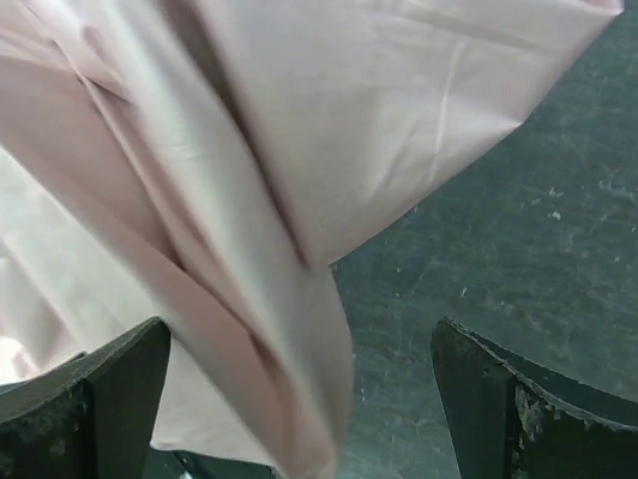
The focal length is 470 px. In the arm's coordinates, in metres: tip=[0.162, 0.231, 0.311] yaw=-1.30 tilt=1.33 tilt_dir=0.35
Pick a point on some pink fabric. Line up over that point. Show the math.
Pink fabric: pixel (203, 181)
Going straight down, the gripper lands at: (299, 328)
Offset right in the image ≈ -0.015 m
Offset up in the image ≈ 0.032 m
Image right, in the arm's axes = (cos(yaw), sin(yaw)) = (cos(-1.30), sin(-1.30)) = (0.267, -0.964)
Image up, in the arm's axes = (-sin(yaw), cos(yaw)) = (0.964, 0.267)
Move = offset right × image right + offset up × image up = -0.015 × (0.267, -0.964) + 0.032 × (0.964, 0.267) = (0.027, 0.023) m
Goal = tip + move = (0.162, 0.231) + (0.027, 0.023) = (0.189, 0.254) m
Length of the move = √(0.027² + 0.023²) = 0.035 m
Lined up already (within 0.02 m)? 0.035 ≥ 0.02, so no
